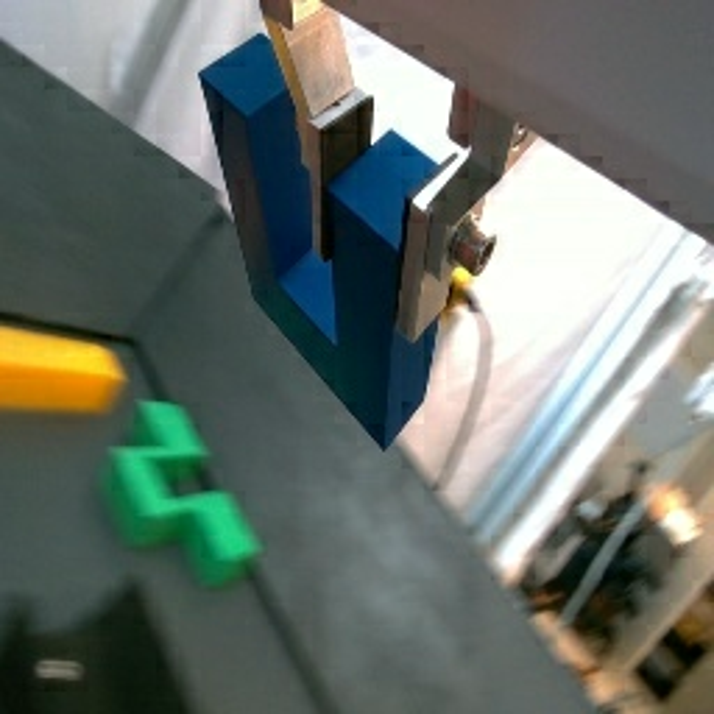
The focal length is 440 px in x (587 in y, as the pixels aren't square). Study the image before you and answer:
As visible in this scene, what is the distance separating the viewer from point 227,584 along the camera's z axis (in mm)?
416

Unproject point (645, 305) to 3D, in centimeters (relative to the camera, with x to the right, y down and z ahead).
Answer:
(31.9, -4.4, 46.5)

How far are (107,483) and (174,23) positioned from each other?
85.1cm

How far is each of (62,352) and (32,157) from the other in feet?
0.56

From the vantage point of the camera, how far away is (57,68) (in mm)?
850

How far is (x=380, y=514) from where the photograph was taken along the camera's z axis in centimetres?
48.3

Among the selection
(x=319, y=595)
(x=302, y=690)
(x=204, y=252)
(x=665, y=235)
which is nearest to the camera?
(x=302, y=690)

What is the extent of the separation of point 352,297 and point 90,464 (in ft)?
1.15

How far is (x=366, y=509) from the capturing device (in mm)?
485

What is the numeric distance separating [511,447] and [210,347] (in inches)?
15.52

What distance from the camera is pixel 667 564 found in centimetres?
318.7

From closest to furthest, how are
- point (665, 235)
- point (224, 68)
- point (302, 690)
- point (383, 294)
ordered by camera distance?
point (383, 294)
point (224, 68)
point (302, 690)
point (665, 235)

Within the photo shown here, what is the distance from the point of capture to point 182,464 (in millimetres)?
450

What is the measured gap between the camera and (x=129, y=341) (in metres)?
0.56

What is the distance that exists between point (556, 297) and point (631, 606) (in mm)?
3662

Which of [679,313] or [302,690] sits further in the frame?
[679,313]

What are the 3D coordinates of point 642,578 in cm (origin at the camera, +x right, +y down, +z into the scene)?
(221.7, 123.5, 325.7)

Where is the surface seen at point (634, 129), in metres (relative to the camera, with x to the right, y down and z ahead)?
(0.041, -0.025, 0.061)

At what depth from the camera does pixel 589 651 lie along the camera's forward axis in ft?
11.13

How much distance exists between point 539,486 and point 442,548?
0.450 feet

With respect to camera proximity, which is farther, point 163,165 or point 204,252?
point 204,252

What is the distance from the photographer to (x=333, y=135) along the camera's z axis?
12.7cm

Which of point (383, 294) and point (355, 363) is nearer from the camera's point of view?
point (383, 294)
